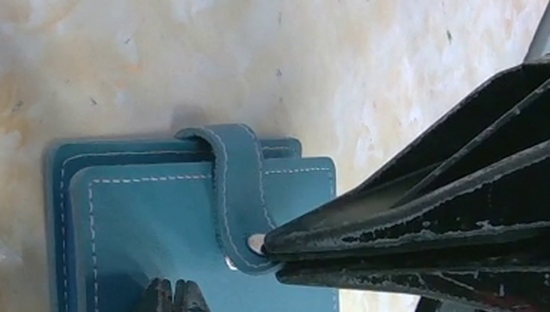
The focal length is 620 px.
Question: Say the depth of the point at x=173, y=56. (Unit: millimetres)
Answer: Depth: 173 mm.

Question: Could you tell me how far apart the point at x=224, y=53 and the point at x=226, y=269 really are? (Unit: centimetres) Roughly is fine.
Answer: Somewhere around 7 cm.

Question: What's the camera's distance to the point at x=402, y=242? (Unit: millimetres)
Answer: Maybe 140 mm.

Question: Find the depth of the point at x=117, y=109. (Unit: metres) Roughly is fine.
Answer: It's about 0.16 m away.

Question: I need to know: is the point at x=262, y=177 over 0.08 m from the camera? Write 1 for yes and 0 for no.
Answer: 1

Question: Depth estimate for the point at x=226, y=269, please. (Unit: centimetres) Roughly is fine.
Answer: 17 cm, roughly.

